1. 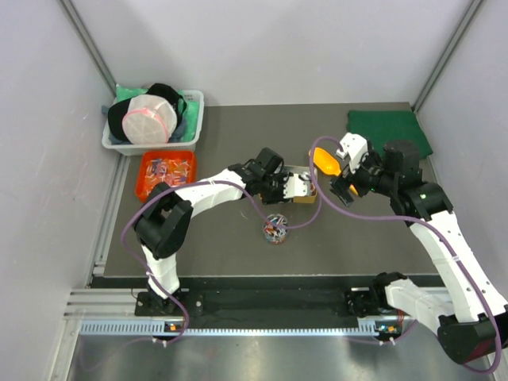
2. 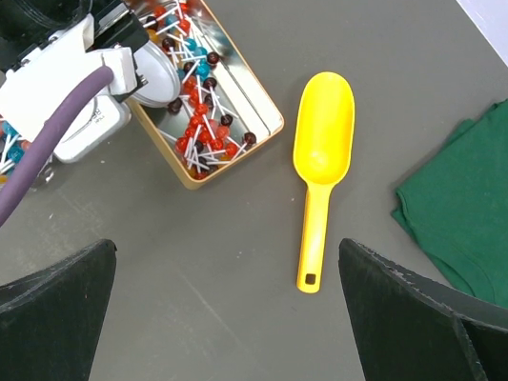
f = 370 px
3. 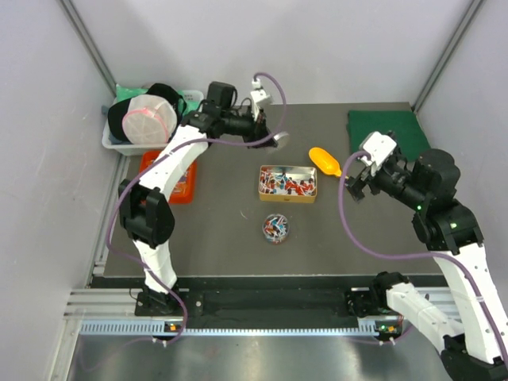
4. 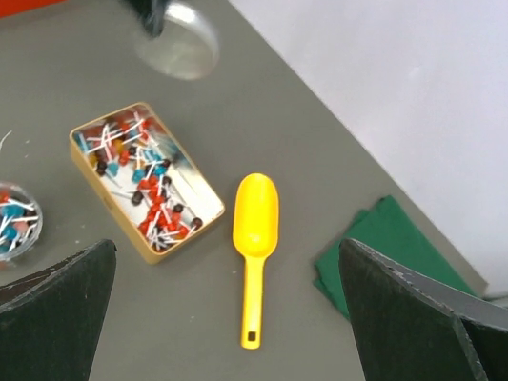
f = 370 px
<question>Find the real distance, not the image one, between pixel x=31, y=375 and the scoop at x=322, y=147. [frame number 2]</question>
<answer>roughly 347 millimetres</answer>
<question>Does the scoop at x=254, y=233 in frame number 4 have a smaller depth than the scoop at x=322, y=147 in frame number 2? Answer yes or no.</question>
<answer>no</answer>
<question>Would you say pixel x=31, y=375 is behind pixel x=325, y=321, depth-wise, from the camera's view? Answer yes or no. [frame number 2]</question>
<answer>no</answer>
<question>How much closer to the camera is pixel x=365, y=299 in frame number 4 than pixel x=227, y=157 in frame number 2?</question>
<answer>275 millimetres</answer>
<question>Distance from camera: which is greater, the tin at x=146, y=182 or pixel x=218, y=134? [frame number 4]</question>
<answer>pixel x=218, y=134</answer>
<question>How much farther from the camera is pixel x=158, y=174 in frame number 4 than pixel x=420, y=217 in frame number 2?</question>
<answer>71 millimetres</answer>
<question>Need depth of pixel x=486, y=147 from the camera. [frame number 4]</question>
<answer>roughly 592 millimetres</answer>
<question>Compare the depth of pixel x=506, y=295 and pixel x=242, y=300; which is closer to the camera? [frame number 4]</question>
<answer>pixel x=242, y=300</answer>
